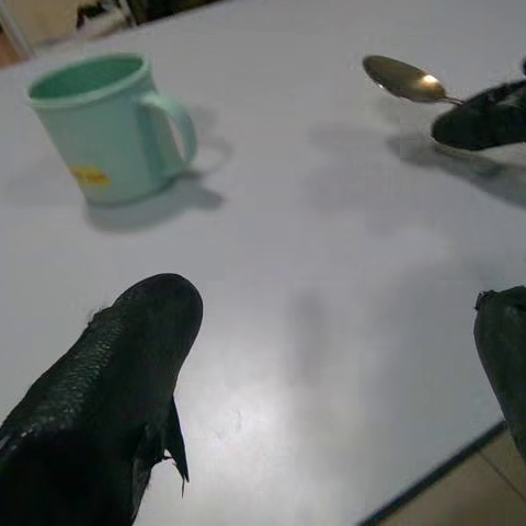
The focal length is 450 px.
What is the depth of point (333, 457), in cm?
17.2
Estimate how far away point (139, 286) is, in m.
0.09
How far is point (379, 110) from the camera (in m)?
0.35
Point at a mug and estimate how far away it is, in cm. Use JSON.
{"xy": [101, 109], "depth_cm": 26.1}
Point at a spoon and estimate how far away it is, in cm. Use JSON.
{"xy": [406, 81], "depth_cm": 28.7}
